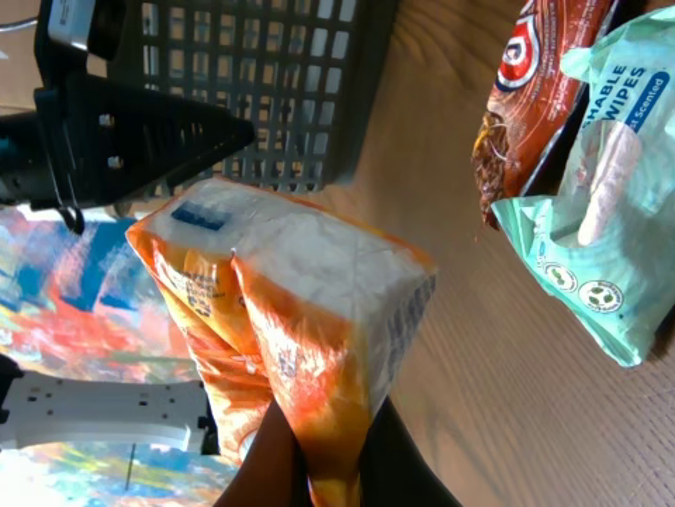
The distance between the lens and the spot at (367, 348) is 7 centimeters.
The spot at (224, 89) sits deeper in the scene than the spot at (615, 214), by 30 centimeters.
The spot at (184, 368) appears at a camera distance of 121 centimeters.
